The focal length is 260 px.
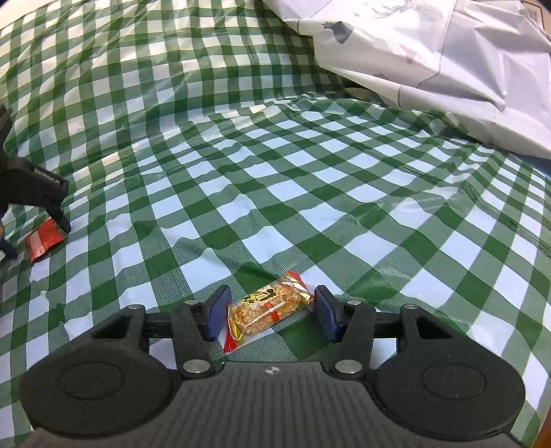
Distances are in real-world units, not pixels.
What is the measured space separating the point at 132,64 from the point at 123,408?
52.4cm

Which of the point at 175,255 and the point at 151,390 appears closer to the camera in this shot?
the point at 151,390

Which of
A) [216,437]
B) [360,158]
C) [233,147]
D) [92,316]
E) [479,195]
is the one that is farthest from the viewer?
[233,147]

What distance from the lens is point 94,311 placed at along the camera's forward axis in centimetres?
16.1

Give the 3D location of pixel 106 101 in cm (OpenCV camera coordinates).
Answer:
(-30.1, -23.4, 35.2)

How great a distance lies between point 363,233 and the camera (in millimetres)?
200

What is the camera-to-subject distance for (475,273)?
149mm

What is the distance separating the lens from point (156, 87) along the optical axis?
393mm

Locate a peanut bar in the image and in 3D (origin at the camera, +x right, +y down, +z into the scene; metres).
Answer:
(269, 307), at (-0.002, 0.041, 0.136)

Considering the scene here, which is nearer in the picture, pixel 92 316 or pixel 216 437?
pixel 216 437

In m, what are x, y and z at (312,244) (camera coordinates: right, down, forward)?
(0.030, 0.011, 0.198)

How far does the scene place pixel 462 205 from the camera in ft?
0.687

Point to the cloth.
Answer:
(241, 155)

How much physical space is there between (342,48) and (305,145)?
0.975ft

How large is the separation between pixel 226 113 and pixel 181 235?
0.334 metres

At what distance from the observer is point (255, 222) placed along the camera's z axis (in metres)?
0.226

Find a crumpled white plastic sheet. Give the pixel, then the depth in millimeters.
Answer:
(430, 62), 393 millimeters

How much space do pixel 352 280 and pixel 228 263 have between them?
0.090 metres

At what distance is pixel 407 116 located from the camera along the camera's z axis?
0.379 m

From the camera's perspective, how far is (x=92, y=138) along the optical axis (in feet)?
1.163
